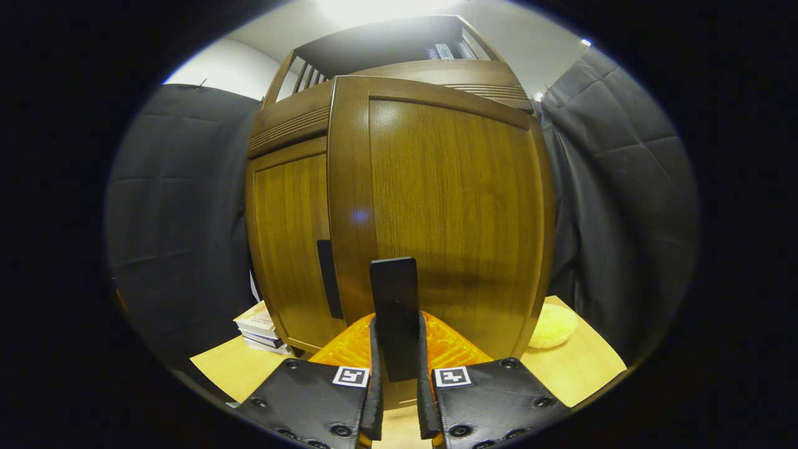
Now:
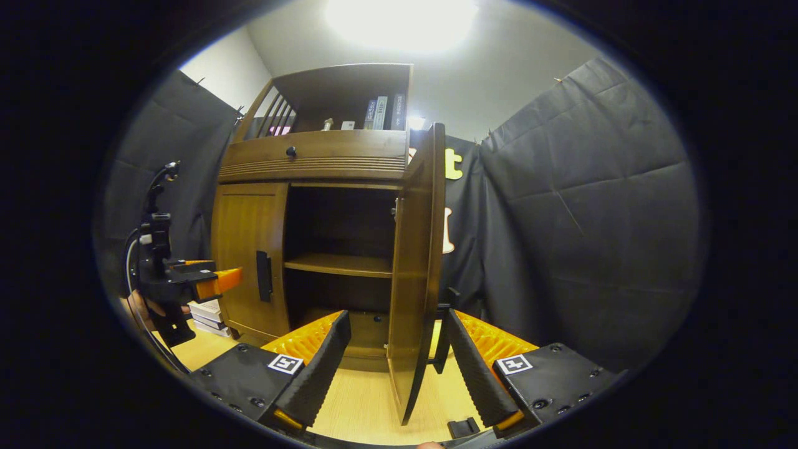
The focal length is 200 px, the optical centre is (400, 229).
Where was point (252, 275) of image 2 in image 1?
[314, 276]
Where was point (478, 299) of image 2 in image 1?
[570, 270]
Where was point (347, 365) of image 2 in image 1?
hidden
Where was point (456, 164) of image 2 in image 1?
hidden
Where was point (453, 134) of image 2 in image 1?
hidden
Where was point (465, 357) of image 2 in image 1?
on the gripper
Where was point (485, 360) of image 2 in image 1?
on the gripper
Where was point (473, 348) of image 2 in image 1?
on the gripper
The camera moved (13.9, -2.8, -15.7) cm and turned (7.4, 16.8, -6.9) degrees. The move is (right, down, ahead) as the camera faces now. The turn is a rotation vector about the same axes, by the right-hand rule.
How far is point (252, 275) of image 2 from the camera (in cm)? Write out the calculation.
Same point in image 1: (314, 276)
Lens distortion: too large to triangulate
Estimated depth ≈ 40.7 cm
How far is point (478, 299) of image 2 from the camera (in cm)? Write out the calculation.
Same point in image 1: (570, 270)
Lens distortion: too large to triangulate
Estimated depth ≈ 107.9 cm
